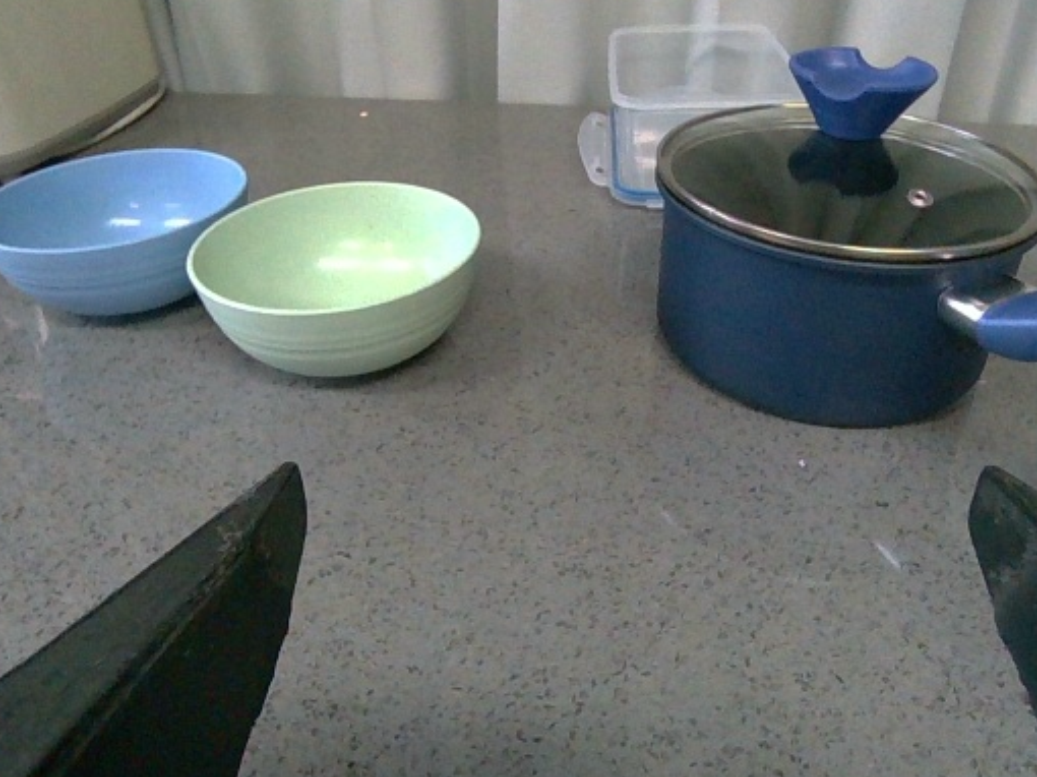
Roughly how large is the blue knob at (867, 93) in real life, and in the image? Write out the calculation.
Actual span: about 4.8 cm
Edge pixels: (804, 93), (924, 93)
Apparent span = 924 - 804 = 120 px
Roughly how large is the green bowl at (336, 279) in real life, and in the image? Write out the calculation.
Actual span: about 12.7 cm
Edge pixels: (192, 279), (472, 279)
Apparent span = 472 - 192 = 280 px
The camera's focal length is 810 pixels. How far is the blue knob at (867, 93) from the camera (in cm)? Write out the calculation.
Depth = focal length * actual span / apparent span = 810 * 4.8 / 120 = 32.4 cm
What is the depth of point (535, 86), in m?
0.758
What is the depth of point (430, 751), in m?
0.234
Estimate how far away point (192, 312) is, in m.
0.443
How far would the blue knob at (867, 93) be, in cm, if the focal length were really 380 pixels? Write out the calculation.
Depth = focal length * actual span / apparent span = 380 * 4.8 / 120 = 15.2 cm
